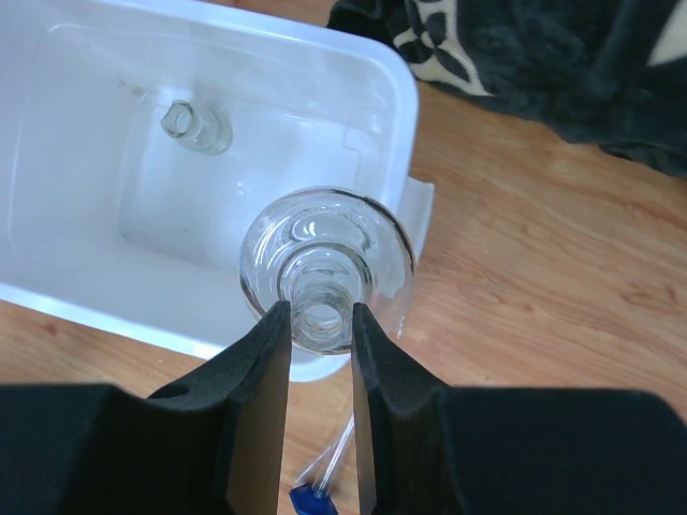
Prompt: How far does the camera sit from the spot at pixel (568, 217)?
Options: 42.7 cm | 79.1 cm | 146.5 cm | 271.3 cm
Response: 42.7 cm

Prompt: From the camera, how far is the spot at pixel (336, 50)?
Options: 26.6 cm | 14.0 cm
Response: 26.6 cm

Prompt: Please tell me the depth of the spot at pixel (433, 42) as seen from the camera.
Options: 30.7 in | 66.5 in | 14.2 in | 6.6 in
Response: 14.2 in

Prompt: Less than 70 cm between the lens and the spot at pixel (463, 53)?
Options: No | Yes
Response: Yes

